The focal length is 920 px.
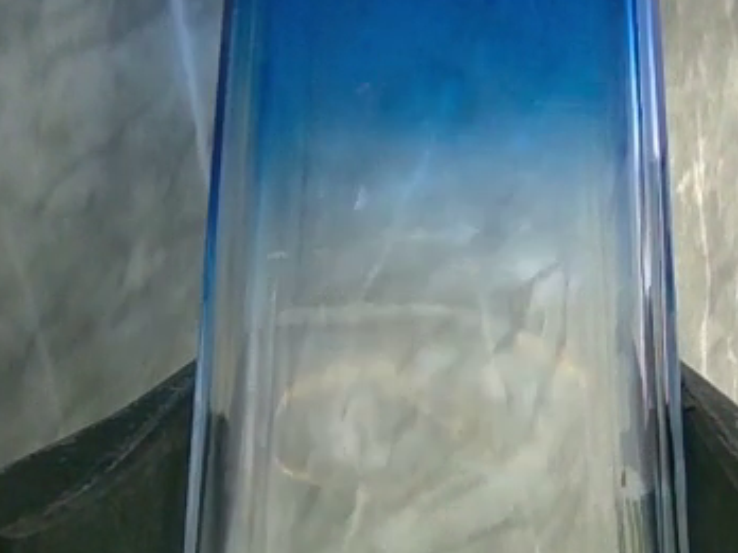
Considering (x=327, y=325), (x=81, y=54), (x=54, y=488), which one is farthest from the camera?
(x=81, y=54)

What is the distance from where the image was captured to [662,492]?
0.340 ft

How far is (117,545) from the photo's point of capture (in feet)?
0.304

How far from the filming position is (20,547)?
75mm

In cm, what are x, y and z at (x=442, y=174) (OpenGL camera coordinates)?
(0.9, 1.3, -11.4)

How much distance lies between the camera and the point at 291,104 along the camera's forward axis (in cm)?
11.7

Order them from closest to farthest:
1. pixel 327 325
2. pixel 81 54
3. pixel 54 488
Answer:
pixel 54 488
pixel 327 325
pixel 81 54

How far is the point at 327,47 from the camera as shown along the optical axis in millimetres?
118

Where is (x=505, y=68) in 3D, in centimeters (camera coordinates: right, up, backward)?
(1.8, 2.7, -11.6)

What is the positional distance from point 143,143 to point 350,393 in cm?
10.1

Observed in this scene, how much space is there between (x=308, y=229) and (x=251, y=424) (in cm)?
2.4

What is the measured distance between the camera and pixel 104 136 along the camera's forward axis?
0.186 meters

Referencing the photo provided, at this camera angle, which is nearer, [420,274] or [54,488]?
[54,488]

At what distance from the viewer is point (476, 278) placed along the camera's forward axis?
11.1 cm

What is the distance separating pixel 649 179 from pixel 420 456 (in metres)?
0.045

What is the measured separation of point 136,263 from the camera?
0.190 m

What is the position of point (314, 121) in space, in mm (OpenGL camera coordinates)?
(-6, 19, -116)

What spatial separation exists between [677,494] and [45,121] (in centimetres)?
13.2

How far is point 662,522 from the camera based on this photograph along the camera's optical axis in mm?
103

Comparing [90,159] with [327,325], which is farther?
[90,159]

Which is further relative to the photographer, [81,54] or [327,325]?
[81,54]

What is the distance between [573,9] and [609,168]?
0.023 meters

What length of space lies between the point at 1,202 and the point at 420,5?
3.61 inches
